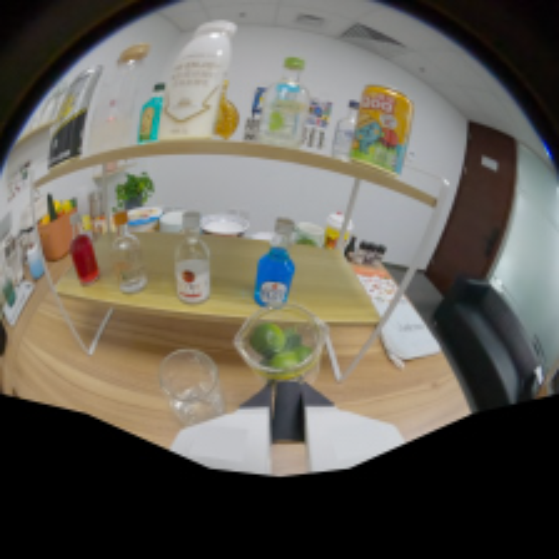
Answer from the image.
Farther one, the spot at pixel (208, 353) or the spot at pixel (218, 188)? the spot at pixel (218, 188)
Farther one, the spot at pixel (238, 398) or the spot at pixel (313, 133)? the spot at pixel (313, 133)
Farther one, the spot at pixel (260, 198) or the spot at pixel (160, 313)? the spot at pixel (260, 198)
how far away is the spot at pixel (393, 198) from the camera in this shot
A rough figure will do. Spell it out. two hundred one centimetres
How much is the distance from the spot at pixel (393, 198) to the spot at pixel (313, 133)? A rough figure will do. Spell it out. one hundred eleven centimetres
Roughly how far is the spot at pixel (260, 198) from the spot at pixel (160, 313) in the actual scene? A rough figure will do. Spell it out. one hundred eighty-nine centimetres
